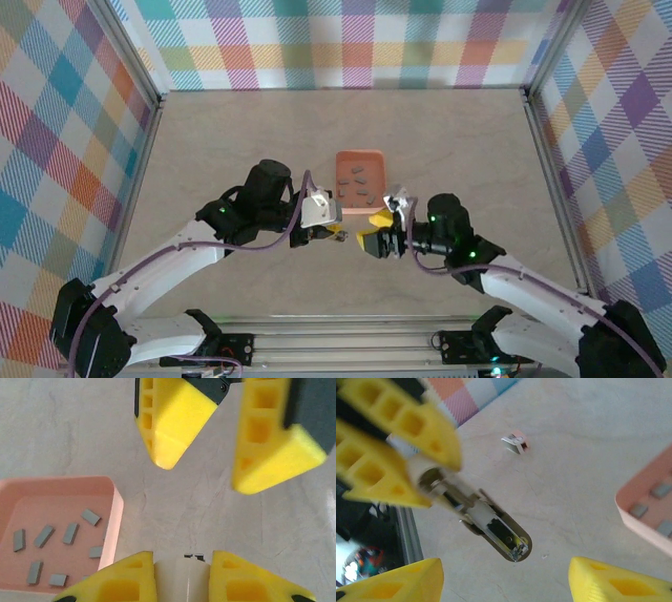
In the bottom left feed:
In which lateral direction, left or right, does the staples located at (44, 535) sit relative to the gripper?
Left
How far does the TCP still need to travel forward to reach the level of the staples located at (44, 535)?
18.7 centimeters
